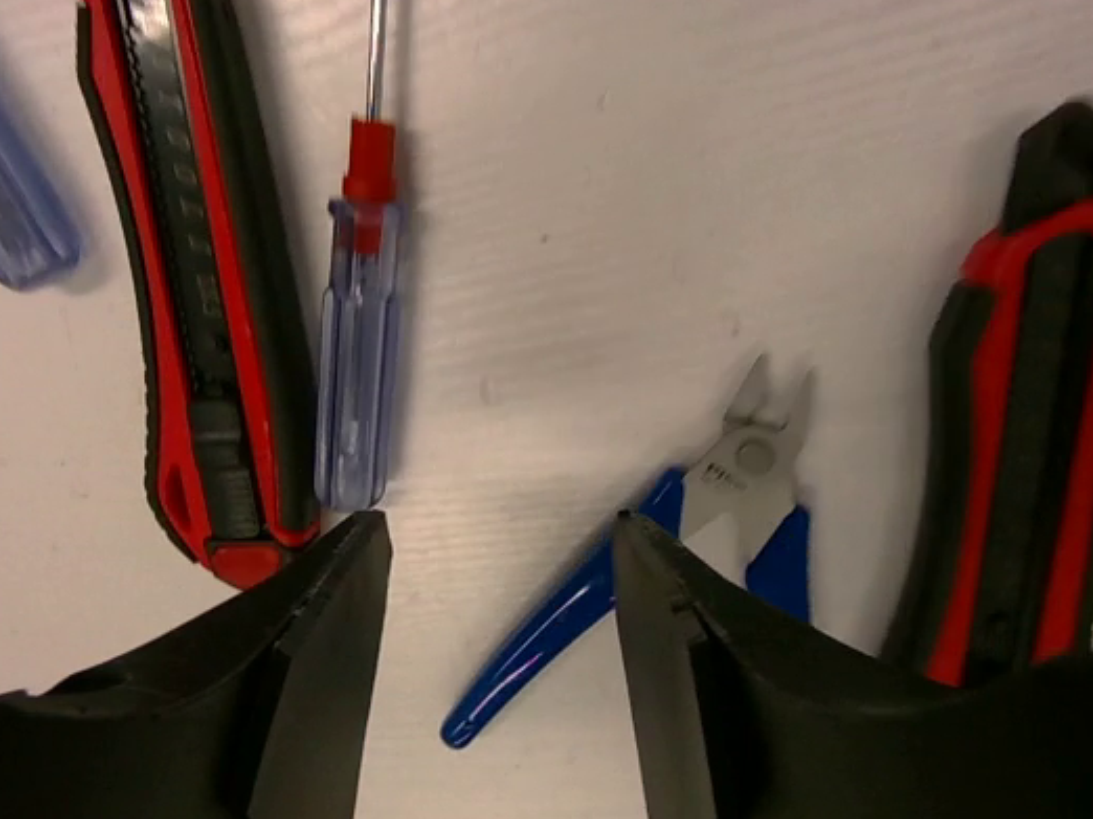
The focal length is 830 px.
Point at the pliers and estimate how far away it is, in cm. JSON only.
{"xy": [740, 482], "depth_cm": 17.3}
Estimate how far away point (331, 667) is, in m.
0.106
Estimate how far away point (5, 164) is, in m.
0.176
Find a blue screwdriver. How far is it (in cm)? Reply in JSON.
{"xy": [359, 359], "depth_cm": 17.4}
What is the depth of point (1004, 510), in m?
0.154
